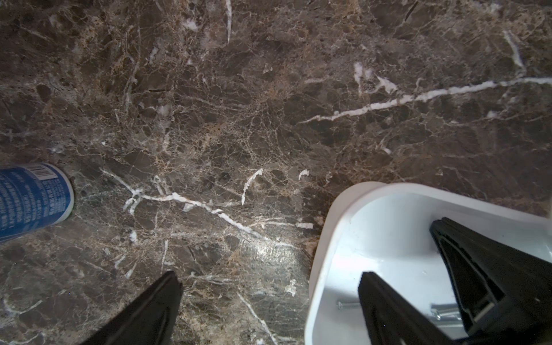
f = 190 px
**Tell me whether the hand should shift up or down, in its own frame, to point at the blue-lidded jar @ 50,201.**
down

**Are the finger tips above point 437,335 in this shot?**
yes

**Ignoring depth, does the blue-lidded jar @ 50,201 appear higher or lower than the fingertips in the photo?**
higher

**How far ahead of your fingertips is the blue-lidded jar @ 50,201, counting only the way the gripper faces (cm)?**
9.9 centimetres

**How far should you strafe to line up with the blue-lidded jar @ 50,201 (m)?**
0.221 metres left

